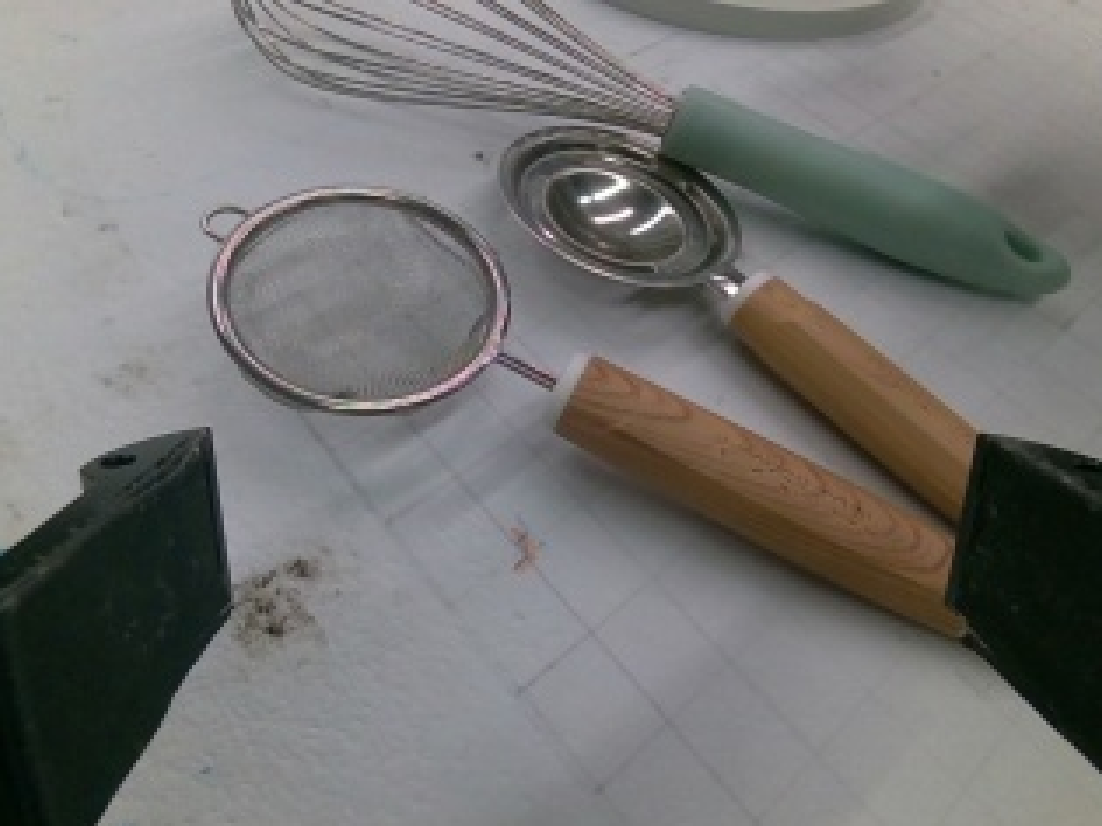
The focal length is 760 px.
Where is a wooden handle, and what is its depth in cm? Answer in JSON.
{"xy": [725, 470], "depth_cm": 16.3}
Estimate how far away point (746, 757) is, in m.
0.153
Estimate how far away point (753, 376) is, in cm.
20.6
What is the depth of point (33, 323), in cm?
19.6
